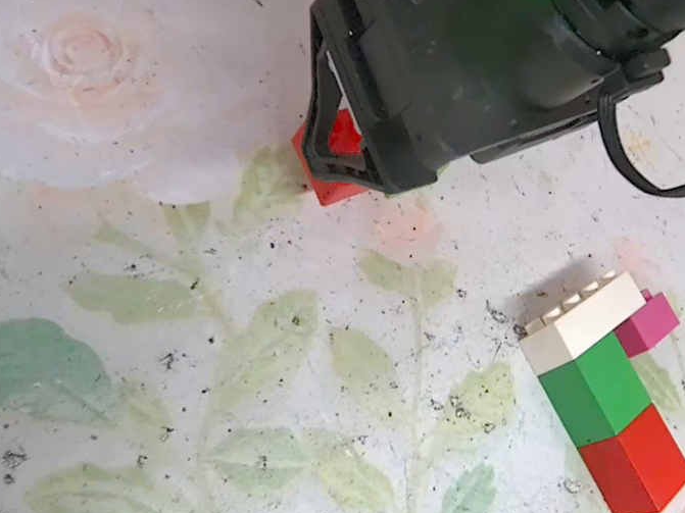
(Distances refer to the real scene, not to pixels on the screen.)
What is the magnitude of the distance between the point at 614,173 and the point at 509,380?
163 mm

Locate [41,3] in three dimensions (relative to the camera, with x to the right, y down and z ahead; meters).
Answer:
(-0.123, -0.102, 0.327)

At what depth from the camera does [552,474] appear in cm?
32.4

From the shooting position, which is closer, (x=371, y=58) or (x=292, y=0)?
(x=371, y=58)

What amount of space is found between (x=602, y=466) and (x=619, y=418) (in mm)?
28

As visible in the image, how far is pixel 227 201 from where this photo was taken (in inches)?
12.61

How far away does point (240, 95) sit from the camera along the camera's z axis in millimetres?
343

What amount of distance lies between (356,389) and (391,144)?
4.78 inches

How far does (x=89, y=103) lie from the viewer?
317 mm

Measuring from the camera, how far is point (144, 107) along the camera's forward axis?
324 mm

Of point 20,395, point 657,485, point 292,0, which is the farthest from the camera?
point 292,0

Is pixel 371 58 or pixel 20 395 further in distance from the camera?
pixel 20 395

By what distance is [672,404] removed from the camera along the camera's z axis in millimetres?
365

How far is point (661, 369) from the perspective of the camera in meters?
0.37

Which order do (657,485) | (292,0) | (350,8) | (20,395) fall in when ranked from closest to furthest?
(350,8)
(20,395)
(657,485)
(292,0)

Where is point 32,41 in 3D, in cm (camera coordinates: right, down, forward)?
(-12.3, -8.4, 31.9)

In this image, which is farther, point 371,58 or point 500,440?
point 500,440

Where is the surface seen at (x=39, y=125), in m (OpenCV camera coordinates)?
(-0.115, -0.049, 0.306)

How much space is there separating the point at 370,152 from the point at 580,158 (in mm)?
228

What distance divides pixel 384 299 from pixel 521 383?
8.1cm

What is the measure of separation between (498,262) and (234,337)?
142mm

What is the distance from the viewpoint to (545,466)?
0.33m

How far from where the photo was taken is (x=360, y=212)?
1.123ft
